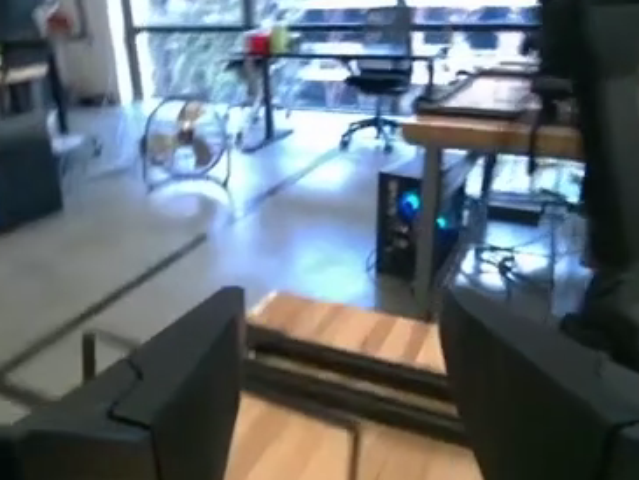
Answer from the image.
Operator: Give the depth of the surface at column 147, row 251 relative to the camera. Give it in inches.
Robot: Approximately 115.2 inches.
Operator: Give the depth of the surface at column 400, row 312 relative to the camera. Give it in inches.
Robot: Approximately 89.7 inches.
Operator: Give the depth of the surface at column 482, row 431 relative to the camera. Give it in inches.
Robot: Approximately 3.6 inches.
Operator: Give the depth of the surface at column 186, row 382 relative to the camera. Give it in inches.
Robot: Approximately 2.7 inches.
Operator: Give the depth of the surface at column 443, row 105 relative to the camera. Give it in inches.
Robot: Approximately 75.6 inches.
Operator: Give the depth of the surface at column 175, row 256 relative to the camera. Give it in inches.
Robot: Approximately 112.4 inches.
